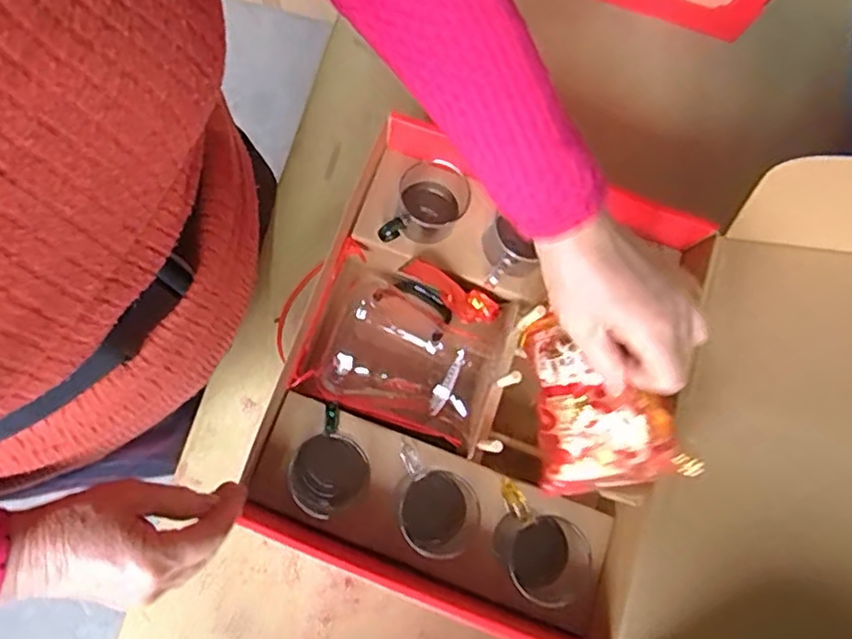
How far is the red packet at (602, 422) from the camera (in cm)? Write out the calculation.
Edge pixels: (549, 310), (578, 495)
Real size ≈ 13.2 cm
Size in pixels = sqrt((578 - 549)^2 + (495 - 310)^2) = 187 px
Focal length ≈ 640 px
Depth = focal length * real size / size in pixels = 640 * 13.2 / 187 = 45.2 cm
